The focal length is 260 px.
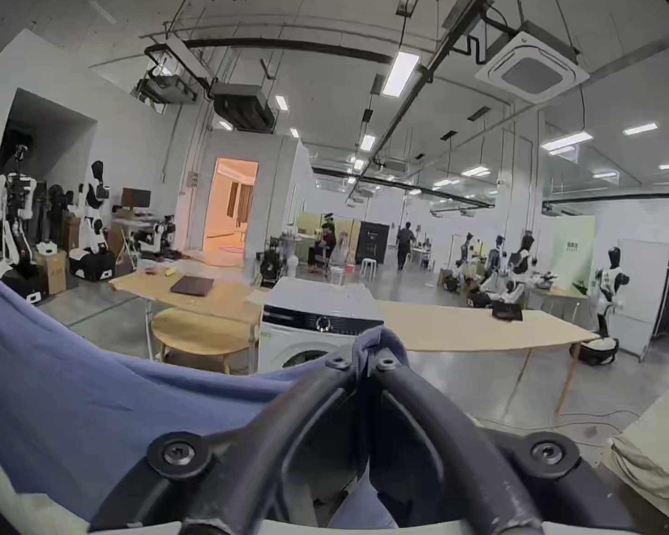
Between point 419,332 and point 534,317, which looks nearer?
point 419,332

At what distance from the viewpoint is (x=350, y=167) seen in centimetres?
845.6

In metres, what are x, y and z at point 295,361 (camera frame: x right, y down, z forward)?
(-0.200, 0.472, 1.261)

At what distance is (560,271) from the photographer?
11.458ft

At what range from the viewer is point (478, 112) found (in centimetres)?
584.7

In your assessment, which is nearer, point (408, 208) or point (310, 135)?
point (408, 208)

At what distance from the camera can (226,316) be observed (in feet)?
4.099

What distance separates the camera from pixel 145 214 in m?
4.469

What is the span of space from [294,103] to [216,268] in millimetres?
6331

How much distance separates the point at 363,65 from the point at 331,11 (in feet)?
6.748

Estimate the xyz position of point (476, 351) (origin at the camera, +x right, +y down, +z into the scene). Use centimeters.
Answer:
(72.0, 46.2, 119.3)

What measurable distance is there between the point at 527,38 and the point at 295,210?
6.443 m

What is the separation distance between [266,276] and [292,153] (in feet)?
13.799

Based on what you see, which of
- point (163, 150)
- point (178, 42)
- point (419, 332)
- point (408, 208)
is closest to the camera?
point (419, 332)

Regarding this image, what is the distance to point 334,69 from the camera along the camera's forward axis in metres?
5.410

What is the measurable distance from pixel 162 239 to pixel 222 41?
3033 millimetres

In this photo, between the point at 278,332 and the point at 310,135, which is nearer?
the point at 278,332

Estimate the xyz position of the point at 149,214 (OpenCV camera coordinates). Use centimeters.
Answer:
(-399.2, -97.5, 466.8)

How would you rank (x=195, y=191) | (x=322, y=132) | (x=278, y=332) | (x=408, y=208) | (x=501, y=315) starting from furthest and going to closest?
(x=322, y=132) → (x=408, y=208) → (x=195, y=191) → (x=501, y=315) → (x=278, y=332)

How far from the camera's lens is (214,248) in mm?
6370

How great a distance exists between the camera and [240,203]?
6.423 m

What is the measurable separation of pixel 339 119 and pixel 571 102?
7360 mm

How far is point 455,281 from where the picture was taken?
19.062ft
